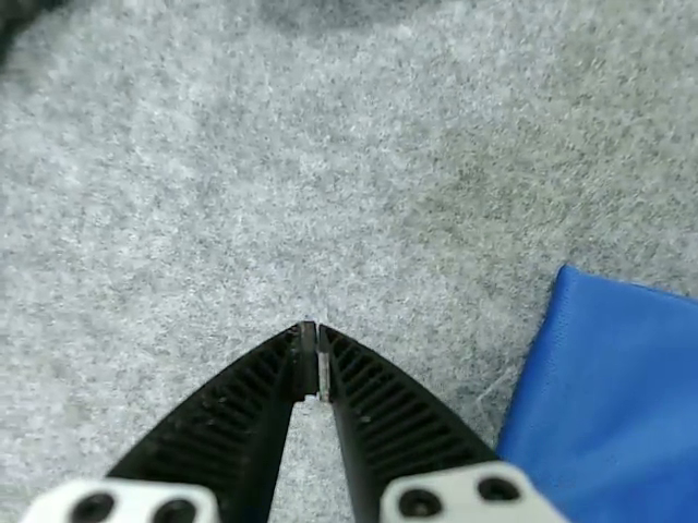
the spot at [325, 385] camera range - 11.7cm.
the blue shirt near [611, 404] distance to camera - 18.0cm.
Distance (the spot at [72, 362], the blue shirt near [611, 404]) - 19.7cm.
the spot at [525, 356] distance to camera - 18.4cm.
distance from camera to the spot at [514, 447] - 18.5cm.
